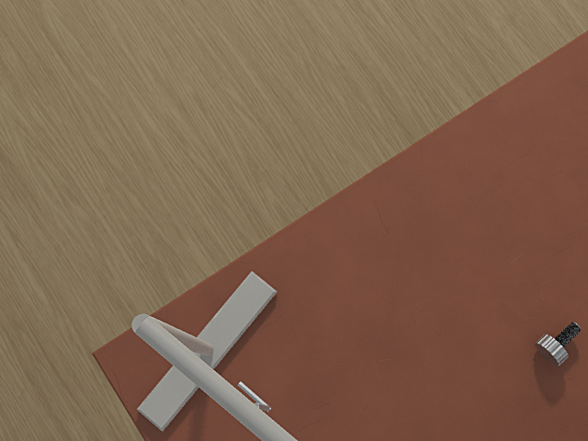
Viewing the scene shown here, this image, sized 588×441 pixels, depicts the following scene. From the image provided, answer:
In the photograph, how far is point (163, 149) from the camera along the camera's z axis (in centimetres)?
140.6

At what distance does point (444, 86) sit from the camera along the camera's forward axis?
4.698ft

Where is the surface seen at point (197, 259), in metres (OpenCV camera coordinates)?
(-0.168, 0.068, 1.367)

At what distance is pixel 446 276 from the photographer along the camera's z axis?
73.5 centimetres

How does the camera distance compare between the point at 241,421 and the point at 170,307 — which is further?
the point at 170,307

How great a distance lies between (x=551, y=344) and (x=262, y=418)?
1.297 feet

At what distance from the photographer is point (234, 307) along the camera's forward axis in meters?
0.72

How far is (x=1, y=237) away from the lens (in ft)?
4.50

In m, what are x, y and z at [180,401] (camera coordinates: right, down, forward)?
(-0.101, 0.161, 0.699)

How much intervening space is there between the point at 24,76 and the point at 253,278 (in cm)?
90.0

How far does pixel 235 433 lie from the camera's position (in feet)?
2.32

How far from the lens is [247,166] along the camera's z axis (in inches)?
55.13

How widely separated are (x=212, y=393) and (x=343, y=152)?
1.05 meters

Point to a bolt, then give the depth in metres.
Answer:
[557,344], 0.694 metres

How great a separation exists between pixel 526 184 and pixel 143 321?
474 millimetres

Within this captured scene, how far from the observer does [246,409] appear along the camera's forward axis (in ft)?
1.26

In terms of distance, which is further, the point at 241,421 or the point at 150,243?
the point at 150,243

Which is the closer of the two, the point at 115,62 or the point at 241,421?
the point at 241,421
